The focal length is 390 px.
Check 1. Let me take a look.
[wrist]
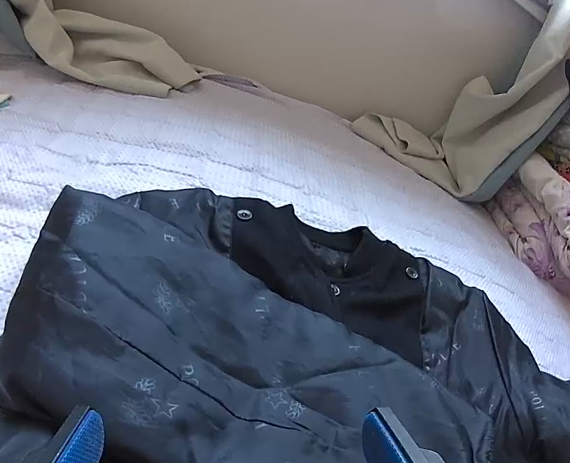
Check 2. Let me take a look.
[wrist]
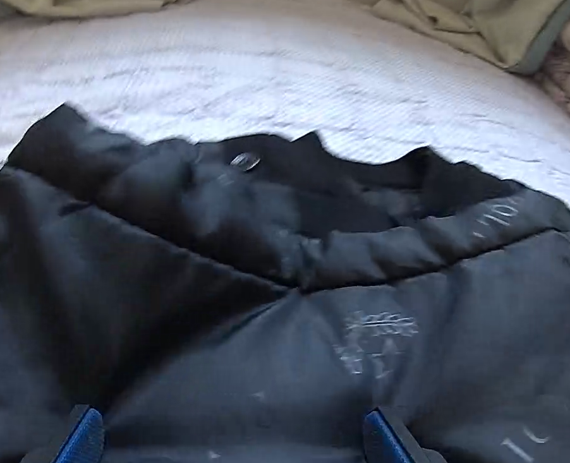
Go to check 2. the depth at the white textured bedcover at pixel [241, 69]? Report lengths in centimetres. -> 39.2 cm
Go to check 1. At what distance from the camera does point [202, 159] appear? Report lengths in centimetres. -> 51.2 cm
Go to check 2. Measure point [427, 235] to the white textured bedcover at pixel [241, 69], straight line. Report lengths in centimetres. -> 32.3 cm
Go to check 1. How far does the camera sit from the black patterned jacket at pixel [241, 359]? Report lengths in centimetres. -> 24.2 cm
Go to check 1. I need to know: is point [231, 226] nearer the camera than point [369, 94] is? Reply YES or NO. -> YES
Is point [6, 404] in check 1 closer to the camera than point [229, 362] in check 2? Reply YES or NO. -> NO
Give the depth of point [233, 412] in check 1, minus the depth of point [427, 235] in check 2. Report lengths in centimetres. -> 6.9 cm
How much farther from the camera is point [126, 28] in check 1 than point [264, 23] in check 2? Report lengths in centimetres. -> 14.3 cm
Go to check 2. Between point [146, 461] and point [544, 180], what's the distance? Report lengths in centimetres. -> 41.9 cm
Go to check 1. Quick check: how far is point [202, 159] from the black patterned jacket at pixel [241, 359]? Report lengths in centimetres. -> 33.6 cm
